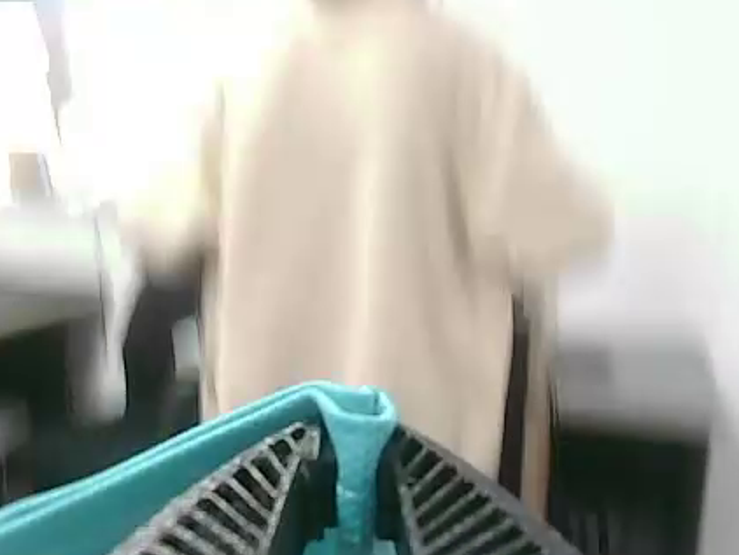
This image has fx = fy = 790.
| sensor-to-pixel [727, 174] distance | 1.42 m |
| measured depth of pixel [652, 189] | 1.49 m |
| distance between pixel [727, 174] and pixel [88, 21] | 1.67 m |
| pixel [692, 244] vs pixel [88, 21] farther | pixel [88, 21] |
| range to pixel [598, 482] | 1.48 m |
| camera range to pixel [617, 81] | 1.48 m |
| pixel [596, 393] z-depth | 1.46 m |
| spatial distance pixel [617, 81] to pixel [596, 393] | 0.58 m |
